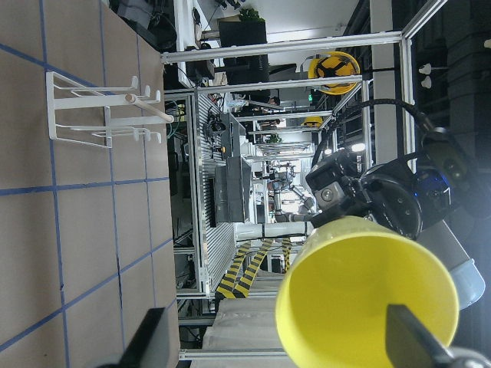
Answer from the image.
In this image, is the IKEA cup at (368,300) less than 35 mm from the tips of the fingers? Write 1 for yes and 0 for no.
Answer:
0
